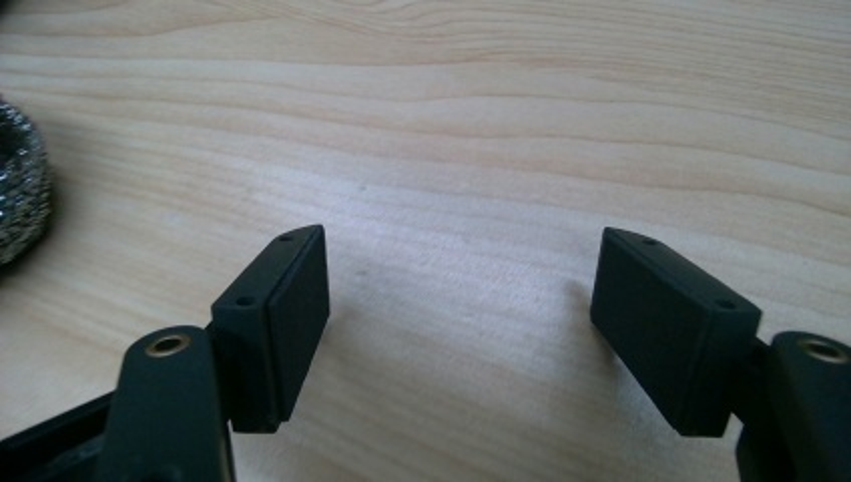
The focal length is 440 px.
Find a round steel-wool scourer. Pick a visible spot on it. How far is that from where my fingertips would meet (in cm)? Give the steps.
Where the fingertips would meet: pixel (459, 266), depth ≈ 11.2 cm
Round steel-wool scourer: pixel (25, 173), depth ≈ 11.2 cm
Ahead = object depth - fingertip depth = 11.2 - 11.2 = 0.0 cm
Right of the fingertips ≈ -11.2 cm
Down from the fingertips ≈ -2.4 cm
Straight-line distance = sqrt(ahead^2 + right^2 + down^2) = sqrt(0.0^2 + (-11.2)^2 + (-2.4)^2) = 11.5 cm
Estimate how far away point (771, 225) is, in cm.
11.8
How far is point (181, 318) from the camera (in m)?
0.11
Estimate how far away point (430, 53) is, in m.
0.15
